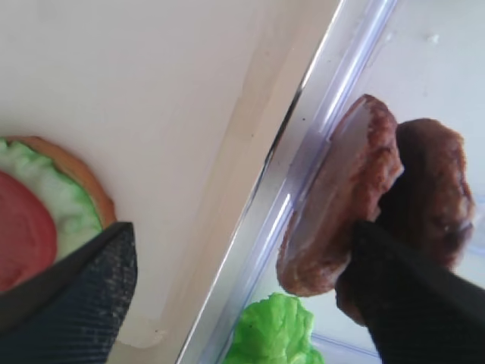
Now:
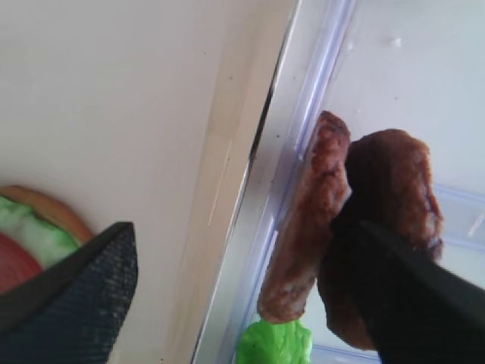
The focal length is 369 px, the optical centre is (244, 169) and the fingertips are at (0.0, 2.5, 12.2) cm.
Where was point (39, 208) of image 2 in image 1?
[59, 161]
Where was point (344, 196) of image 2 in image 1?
[397, 172]
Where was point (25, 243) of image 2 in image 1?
[41, 193]
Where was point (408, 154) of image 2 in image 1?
[443, 142]
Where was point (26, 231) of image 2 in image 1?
[44, 182]
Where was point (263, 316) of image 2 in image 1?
[292, 287]
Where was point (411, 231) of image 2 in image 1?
[445, 212]
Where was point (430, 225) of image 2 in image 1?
[463, 208]
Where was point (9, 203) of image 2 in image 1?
[30, 152]
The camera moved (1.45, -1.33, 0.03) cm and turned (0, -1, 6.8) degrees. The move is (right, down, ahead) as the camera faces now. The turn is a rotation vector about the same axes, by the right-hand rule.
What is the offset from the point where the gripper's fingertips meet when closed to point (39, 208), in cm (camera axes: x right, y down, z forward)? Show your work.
Match in image 1: (59, 161)
Lens distortion: small
Without the rotation = (59, 161) rotated by (0, 1, -6.8) degrees = (67, 182)
Shift in x = 67 - 39 = 28 px
Pixels from centre = 67 - 244 = -177 px
Depth = (focal length * move right - pixels from centre * move ahead) / shift = (369 * 1.45 - (-177) * 0.03) / 28 = (535.05 - (-5.31)) / 28 = 540.36 / 28 = 19.3 cm
Right of the camera = (x - centre x) * depth / focal length = (39 - 244) * 19.3 / 369 = -10.7 cm
Down from the camera = (y - centre y) * depth / focal length = (208 - 169) * 19.3 / 369 = 2.0 cm
Offset = (right, down, depth) - fingertips = (-10.7, 2.0, 19.3) - (0.0, 2.5, 12.2) = (-10.7, -0.5, 7.1) cm
Between the fingers? no
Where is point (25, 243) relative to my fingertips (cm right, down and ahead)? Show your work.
Match in image 1: (41, 193)
Lens distortion: small
Without the rotation = (41, 193) rotated by (0, 1, -6.8) degrees = (54, 216)
Shift in x = 54 - 25 = 29 px
Pixels from centre = 54 - 244 = -190 px
Depth = (focal length * move right - pixels from centre * move ahead) / shift = (369 * 1.45 - (-190) * 0.03) / 29 = (535.05 - (-5.7)) / 29 = 540.75 / 29 = 18.6 cm
Right of the camera = (x - centre x) * depth / focal length = (25 - 244) * 18.6 / 369 = -11.0 cm
Down from the camera = (y - centre y) * depth / focal length = (243 - 169) * 18.6 / 369 = 3.7 cm
Offset = (right, down, depth) - fingertips = (-11.0, 3.7, 18.6) - (0.0, 2.5, 12.2) = (-11.0, 1.2, 6.4) cm
Between the fingers? no
